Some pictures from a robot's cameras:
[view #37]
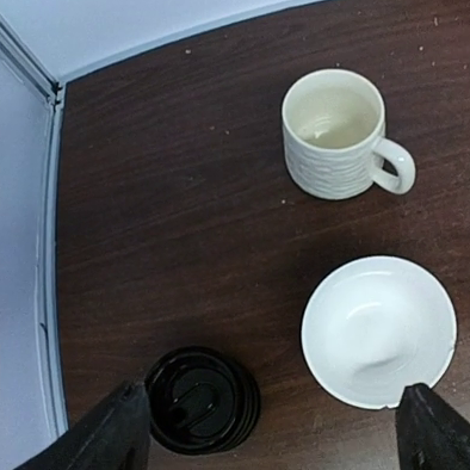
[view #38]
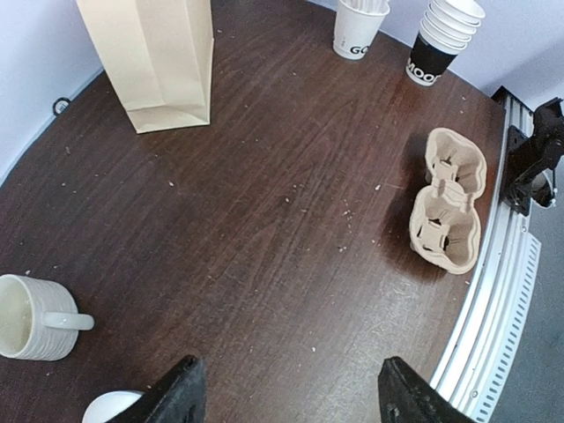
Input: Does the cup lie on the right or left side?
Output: left
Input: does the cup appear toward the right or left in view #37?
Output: right
